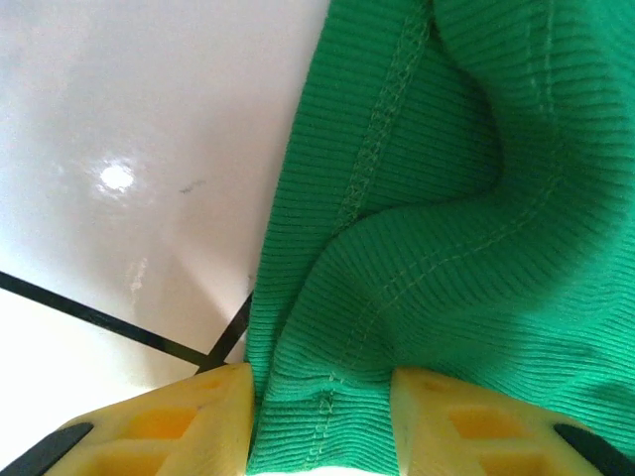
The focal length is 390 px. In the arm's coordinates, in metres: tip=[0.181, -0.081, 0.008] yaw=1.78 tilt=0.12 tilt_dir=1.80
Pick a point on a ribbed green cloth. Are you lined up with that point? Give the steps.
Ribbed green cloth: pixel (450, 235)
Going straight down, the gripper lands at: (321, 383)
Offset right in the image: about 0.024 m
Offset up in the image: about 0.039 m
Image right, in the arm's axes = (cos(yaw), sin(yaw)) = (cos(1.78), sin(1.78)) = (-0.208, 0.978)
Image up, in the arm's axes = (-sin(yaw), cos(yaw)) = (-0.978, -0.208)
Move = offset right * image right + offset up * image up = 0.024 * (-0.208, 0.978) + 0.039 * (-0.978, -0.208) = (-0.043, 0.015) m
New position = tip + move = (0.181, -0.081) + (-0.043, 0.015) = (0.138, -0.066) m
Distance to move = sqrt((-0.043)^2 + 0.015^2) = 0.046 m
Lined up (within 0.02 m)? 0.046 >= 0.02, so no
